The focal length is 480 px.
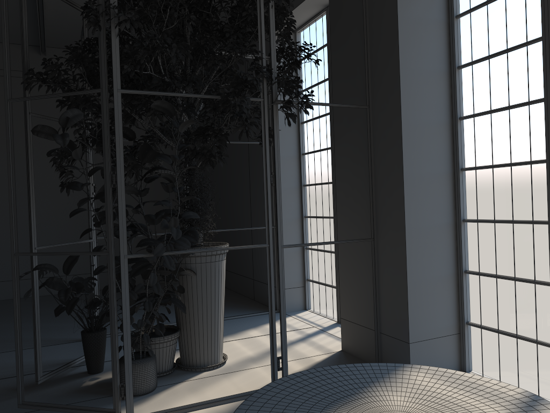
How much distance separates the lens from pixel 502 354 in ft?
12.0

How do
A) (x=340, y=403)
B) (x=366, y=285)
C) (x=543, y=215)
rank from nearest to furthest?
(x=340, y=403), (x=543, y=215), (x=366, y=285)

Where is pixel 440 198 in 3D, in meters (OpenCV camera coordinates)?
(1.36, -0.06, 3.90)

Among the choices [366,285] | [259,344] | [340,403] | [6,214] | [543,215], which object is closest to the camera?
[340,403]

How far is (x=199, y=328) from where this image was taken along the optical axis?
4209 mm

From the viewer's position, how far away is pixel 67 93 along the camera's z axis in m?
3.27

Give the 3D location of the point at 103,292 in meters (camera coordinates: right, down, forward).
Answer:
(-1.30, 0.65, 3.62)

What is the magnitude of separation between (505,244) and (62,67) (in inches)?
307

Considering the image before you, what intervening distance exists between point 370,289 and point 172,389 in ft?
6.10

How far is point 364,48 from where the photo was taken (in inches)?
163

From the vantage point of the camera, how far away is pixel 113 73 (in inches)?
125

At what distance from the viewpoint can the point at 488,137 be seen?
12.1 ft

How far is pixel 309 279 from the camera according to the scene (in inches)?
251

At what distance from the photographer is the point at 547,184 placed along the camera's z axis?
3.23 m

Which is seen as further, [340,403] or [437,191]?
[437,191]

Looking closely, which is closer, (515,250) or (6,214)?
(515,250)

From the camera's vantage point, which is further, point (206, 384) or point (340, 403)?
point (206, 384)

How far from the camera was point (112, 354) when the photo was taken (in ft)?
10.6

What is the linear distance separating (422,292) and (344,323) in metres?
1.04

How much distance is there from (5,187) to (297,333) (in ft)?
19.0

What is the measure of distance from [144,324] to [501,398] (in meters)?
2.47

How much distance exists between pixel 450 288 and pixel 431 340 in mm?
451

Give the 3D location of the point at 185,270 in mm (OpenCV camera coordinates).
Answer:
(-744, 526, 3939)
